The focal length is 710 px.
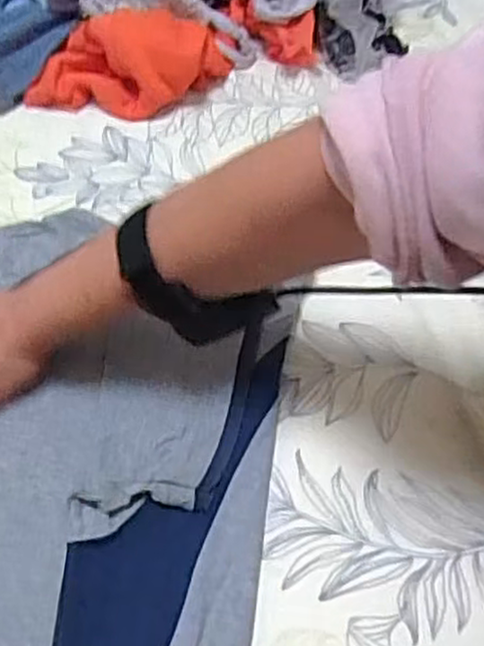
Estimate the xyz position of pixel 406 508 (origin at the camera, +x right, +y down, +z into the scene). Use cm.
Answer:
(9.6, 11.0, 46.8)

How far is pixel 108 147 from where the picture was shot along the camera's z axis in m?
0.606

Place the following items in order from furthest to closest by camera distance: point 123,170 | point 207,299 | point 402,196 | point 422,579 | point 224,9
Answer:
point 224,9, point 123,170, point 422,579, point 207,299, point 402,196

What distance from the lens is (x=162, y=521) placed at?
44.4 centimetres

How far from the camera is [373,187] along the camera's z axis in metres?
0.292

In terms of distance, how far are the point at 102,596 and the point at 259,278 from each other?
0.673 feet

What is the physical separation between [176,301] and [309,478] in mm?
149

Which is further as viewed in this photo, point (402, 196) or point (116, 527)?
point (116, 527)

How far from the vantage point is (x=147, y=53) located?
601 mm

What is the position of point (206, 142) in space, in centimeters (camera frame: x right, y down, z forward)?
(-3.3, -15.9, 61.4)

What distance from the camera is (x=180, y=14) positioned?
63.1 centimetres

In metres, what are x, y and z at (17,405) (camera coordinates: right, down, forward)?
(-0.155, 0.056, 0.479)

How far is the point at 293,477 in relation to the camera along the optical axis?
469 millimetres

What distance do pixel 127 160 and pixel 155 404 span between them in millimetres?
234

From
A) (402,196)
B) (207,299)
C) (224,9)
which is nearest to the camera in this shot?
(402,196)

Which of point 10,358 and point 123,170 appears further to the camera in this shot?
point 123,170

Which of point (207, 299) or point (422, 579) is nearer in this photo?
point (207, 299)

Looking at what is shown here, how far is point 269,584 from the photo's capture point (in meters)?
0.437

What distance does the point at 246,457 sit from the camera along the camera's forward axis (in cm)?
46.4

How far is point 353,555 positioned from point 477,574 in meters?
0.071

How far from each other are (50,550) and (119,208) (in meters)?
0.269

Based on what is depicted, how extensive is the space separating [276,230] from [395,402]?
0.641 ft

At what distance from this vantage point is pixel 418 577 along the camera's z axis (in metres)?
0.448
